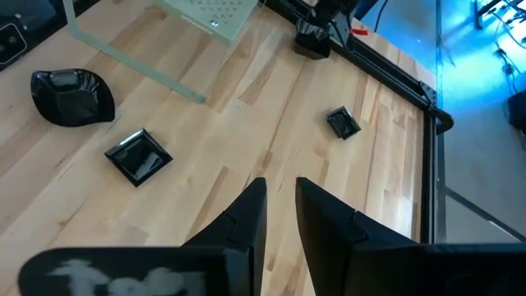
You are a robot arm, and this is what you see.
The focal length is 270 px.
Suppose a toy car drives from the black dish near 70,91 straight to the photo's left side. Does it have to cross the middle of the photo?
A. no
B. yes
A

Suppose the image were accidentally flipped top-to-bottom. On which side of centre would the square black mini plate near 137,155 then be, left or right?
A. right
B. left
B

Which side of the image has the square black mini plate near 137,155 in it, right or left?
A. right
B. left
B

